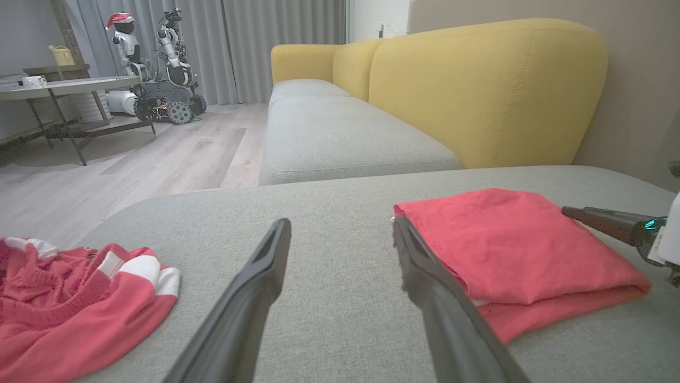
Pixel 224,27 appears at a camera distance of 302cm.
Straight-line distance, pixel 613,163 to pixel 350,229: 79cm.
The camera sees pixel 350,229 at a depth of 34cm.
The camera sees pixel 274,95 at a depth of 183cm.
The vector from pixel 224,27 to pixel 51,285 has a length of 372cm.
